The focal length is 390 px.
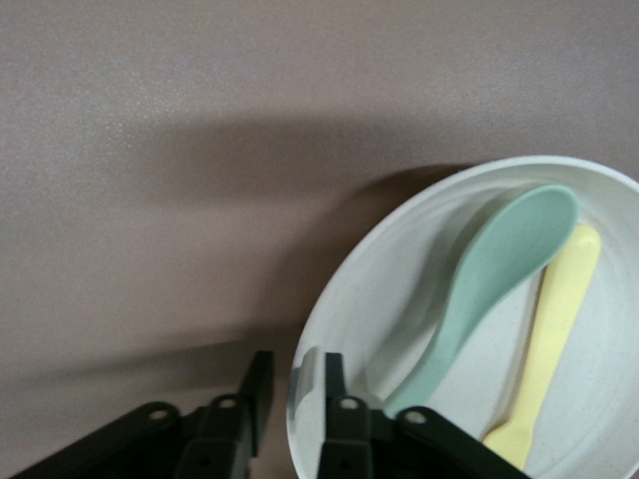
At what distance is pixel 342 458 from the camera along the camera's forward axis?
3.53 inches

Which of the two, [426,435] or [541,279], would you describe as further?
[541,279]

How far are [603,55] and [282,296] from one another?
0.578 feet

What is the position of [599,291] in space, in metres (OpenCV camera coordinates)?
(0.141, 0.024, 0.195)

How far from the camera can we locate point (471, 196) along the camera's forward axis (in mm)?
163

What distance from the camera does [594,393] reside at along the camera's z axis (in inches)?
8.21

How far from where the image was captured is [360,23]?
14.5 centimetres

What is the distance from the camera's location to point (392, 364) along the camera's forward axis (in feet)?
0.58

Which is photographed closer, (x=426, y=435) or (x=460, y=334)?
(x=426, y=435)

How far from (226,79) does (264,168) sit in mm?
34

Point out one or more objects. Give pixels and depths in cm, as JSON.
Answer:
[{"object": "fork", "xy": [559, 310], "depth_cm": 18.3}]

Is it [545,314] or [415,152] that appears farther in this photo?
[545,314]

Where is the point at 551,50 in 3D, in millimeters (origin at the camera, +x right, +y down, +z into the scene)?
(98, -83, 164)

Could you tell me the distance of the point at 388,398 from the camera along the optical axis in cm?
17.1

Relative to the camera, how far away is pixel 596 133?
17.7cm

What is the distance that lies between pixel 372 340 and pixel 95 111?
141 millimetres

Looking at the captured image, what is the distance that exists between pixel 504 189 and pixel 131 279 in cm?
15.6

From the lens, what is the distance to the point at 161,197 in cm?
14.4
